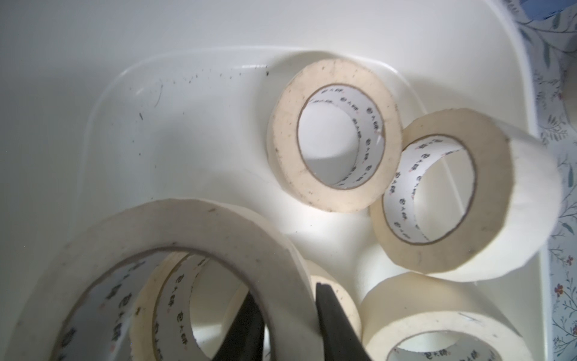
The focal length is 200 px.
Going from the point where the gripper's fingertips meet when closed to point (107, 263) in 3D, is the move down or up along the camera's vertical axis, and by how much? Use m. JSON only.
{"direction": "up", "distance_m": 0.024}

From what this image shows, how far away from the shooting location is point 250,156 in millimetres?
181

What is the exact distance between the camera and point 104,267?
0.226ft

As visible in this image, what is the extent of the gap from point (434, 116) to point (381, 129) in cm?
3.8

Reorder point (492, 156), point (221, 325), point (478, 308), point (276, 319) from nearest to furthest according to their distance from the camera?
point (276, 319) → point (492, 156) → point (478, 308) → point (221, 325)

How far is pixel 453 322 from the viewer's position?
14.0cm

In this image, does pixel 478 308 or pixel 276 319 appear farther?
pixel 478 308

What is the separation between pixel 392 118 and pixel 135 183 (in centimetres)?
21.8

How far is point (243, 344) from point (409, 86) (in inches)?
9.49

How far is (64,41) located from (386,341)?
0.27m

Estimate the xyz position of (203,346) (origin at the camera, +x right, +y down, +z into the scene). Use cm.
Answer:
(-7.3, 13.4, 17.4)

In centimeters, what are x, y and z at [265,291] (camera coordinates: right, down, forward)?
(-0.7, 3.5, 6.7)

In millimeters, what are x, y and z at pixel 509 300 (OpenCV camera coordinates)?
(184, 93, 167)

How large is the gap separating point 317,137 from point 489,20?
141 mm

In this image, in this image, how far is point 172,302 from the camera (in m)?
0.14

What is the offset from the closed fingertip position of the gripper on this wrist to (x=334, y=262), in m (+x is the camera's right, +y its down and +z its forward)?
(0.047, 0.027, 0.109)

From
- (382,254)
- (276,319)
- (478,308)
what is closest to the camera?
(276,319)

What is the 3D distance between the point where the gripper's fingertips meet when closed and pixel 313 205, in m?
0.07

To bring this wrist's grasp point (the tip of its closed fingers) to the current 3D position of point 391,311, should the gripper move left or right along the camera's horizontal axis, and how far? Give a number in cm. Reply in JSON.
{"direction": "right", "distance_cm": 8.0}

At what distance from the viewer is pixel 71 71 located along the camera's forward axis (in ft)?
0.39

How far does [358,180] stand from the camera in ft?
0.59

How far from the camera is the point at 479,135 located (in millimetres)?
123

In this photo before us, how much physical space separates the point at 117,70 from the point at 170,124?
44 millimetres

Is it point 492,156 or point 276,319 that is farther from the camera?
point 492,156

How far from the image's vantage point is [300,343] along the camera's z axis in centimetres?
6.5

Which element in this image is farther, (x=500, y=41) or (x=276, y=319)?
(x=500, y=41)

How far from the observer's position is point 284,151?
15.2cm
